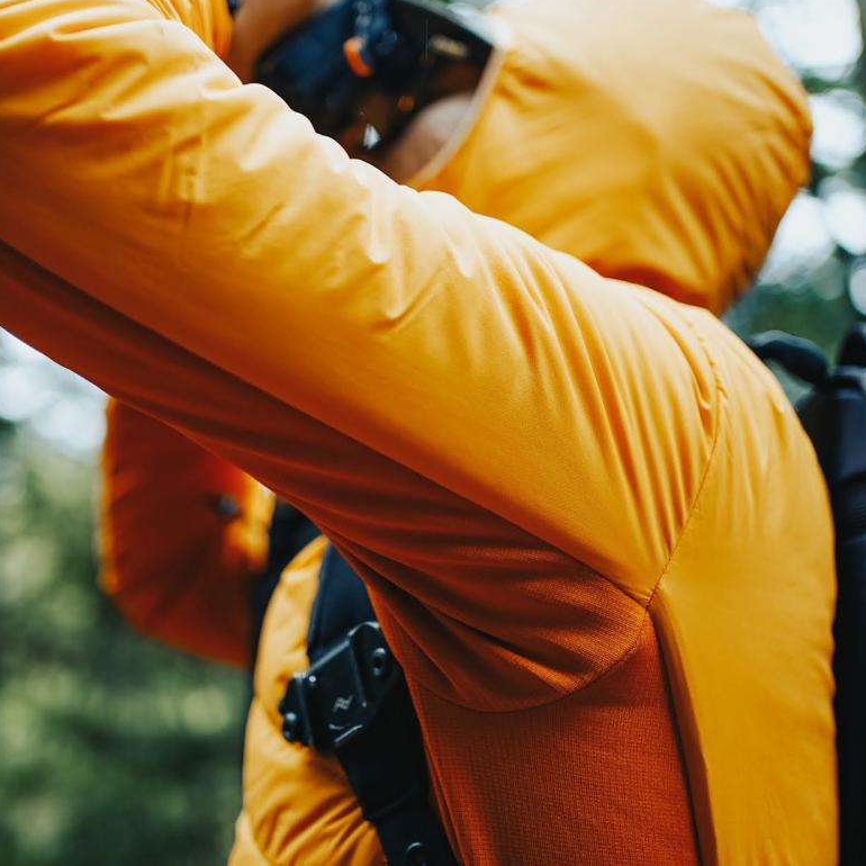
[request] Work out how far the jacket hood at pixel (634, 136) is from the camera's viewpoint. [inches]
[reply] Approx. 28.9 inches
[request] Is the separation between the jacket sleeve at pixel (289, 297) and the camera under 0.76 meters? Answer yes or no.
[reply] Yes
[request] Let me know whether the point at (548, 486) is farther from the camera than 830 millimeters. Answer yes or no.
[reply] No
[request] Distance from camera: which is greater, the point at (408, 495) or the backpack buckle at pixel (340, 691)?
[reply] The backpack buckle at pixel (340, 691)
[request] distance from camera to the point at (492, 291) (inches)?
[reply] Approx. 23.2 inches
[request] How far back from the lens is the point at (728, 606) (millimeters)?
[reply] Approx. 634 millimeters
